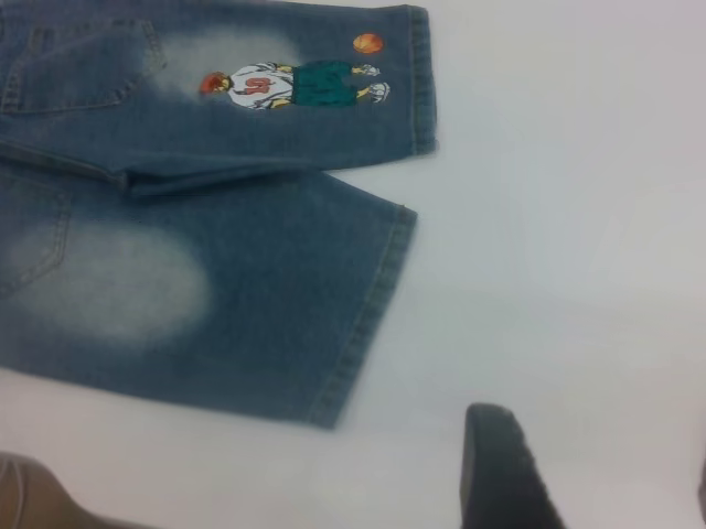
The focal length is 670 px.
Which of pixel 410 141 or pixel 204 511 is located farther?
pixel 410 141

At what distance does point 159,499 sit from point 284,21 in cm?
43.6

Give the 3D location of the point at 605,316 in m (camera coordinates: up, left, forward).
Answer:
(-0.031, -0.172, 0.450)

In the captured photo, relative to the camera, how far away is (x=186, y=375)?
0.44 m

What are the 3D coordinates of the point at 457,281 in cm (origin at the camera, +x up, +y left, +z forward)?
(-0.8, -7.7, 47.0)

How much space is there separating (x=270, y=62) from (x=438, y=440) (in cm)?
36.9

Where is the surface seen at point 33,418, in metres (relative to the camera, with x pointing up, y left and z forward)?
(-0.094, 0.198, 0.428)

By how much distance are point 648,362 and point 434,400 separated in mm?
139

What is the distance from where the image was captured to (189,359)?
0.44m

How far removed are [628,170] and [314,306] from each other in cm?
26.4

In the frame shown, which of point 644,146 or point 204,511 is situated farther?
point 644,146

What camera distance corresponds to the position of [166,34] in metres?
0.63

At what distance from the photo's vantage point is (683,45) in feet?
1.94

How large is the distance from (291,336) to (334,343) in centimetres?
2.9

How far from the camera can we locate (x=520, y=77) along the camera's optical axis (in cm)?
57.9

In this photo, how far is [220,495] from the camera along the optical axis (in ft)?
1.30

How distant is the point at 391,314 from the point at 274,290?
0.08 meters

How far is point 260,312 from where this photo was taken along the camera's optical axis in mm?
460

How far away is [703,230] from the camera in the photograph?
483 millimetres

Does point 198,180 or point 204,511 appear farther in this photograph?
point 198,180

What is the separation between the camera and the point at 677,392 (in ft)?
1.38
